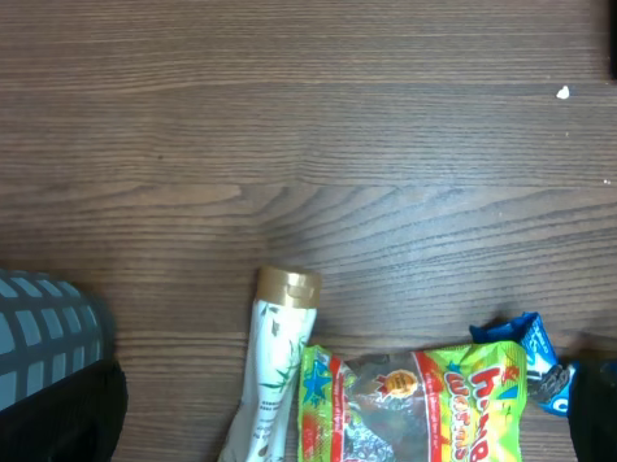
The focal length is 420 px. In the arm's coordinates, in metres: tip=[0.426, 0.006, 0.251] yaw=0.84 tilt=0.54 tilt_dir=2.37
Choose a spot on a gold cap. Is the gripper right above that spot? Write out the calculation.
Gold cap: pixel (290, 286)
Where the gripper would land: (333, 300)
Error right in the image ≈ -0.032 m
Error up in the image ≈ 0.013 m
Image right, in the arm's axes = (cos(yaw), sin(yaw)) = (cos(0.84), sin(0.84)) = (0.667, 0.745)
Image up, in the arm's axes = (-sin(yaw), cos(yaw)) = (-0.745, 0.667)
Move = error right × image right + error up × image up = -0.032 × (0.667, 0.745) + 0.013 × (-0.745, 0.667) = (-0.031, -0.015) m
Target = tip + move = (0.426, 0.006) + (-0.031, -0.015) = (0.395, -0.009) m
Distance to move = √((-0.031)² + (-0.015)²) = 0.034 m
Lined up (within 0.02 m)? 0.034 ≥ 0.02, so no
